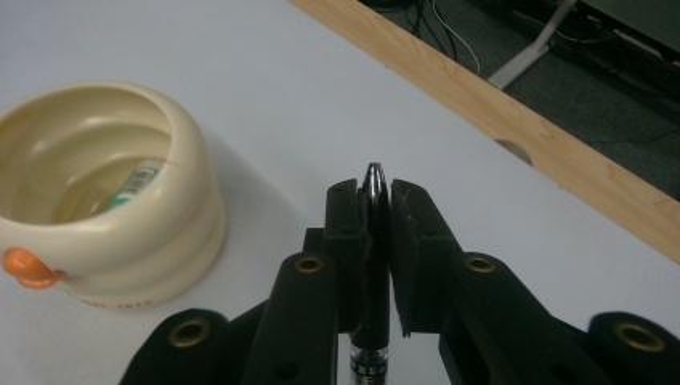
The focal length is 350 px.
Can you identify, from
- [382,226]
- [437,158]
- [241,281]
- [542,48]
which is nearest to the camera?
[382,226]

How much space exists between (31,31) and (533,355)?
451 mm

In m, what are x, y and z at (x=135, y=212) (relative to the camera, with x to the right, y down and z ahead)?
(-0.085, 0.009, 0.145)

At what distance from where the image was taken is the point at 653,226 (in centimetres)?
32.2

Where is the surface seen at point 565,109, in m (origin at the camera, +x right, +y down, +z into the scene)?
(0.859, -0.313, 1.316)

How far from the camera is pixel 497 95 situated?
392 mm

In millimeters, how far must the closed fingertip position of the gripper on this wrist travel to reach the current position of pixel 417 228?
35

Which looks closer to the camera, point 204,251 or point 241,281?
point 204,251

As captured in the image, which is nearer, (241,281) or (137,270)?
(137,270)

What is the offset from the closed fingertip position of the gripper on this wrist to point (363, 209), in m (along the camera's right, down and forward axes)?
(-0.002, -0.002, -0.015)

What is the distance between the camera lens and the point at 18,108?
164 millimetres

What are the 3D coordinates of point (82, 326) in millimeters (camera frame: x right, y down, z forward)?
(-151, 79, 204)

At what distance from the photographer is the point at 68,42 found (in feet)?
1.055

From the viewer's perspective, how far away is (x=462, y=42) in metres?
1.463

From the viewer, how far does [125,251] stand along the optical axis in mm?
148

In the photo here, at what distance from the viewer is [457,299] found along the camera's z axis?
0.065 meters

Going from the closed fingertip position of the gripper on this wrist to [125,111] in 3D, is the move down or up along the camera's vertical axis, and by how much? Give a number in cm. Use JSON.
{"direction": "up", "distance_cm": 5.1}

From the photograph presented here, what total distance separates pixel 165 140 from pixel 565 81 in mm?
1629

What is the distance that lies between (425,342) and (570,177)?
0.237m

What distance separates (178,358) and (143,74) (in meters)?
0.329

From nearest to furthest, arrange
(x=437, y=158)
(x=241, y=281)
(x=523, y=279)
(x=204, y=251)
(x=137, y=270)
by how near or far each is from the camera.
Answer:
(x=137, y=270)
(x=204, y=251)
(x=241, y=281)
(x=523, y=279)
(x=437, y=158)

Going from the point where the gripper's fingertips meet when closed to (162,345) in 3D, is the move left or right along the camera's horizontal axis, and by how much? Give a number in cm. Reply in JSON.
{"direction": "left", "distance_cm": 3.7}

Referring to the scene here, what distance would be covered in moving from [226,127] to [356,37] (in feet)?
0.689

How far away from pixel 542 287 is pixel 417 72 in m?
0.255

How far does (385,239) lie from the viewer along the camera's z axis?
10.0 cm

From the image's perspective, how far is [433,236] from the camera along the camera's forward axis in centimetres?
7.5
